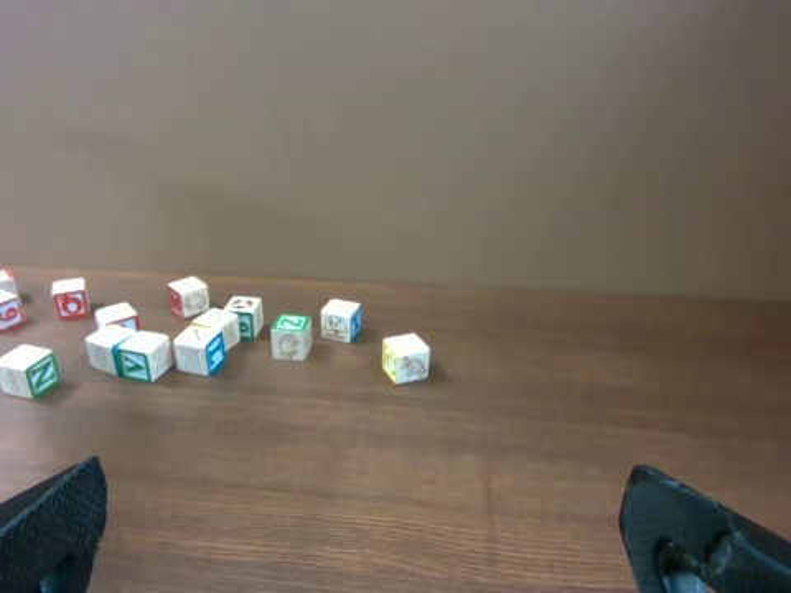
### 20 millimeters of clearance, enough for the pale wooden cube at (290,331)?
No.

### Could you estimate how far the pale wooden cube at (290,331) is from the camera?
From the lens, the pale wooden cube at (290,331) is about 471 millimeters away.

### Give me the depth of the small pale cube at (27,368).
The small pale cube at (27,368) lies at roughly 408 millimeters from the camera.

